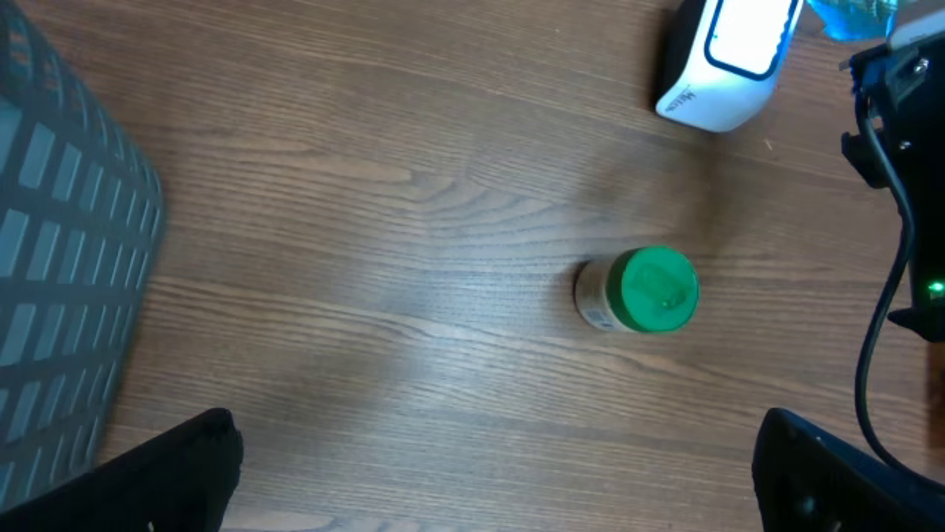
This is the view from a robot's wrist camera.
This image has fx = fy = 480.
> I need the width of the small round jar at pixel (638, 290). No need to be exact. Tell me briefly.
I'd estimate 6 centimetres.
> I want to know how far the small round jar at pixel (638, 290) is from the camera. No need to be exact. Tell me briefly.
Close to 35 centimetres.
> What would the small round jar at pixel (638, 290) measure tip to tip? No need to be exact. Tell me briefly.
10 centimetres end to end.
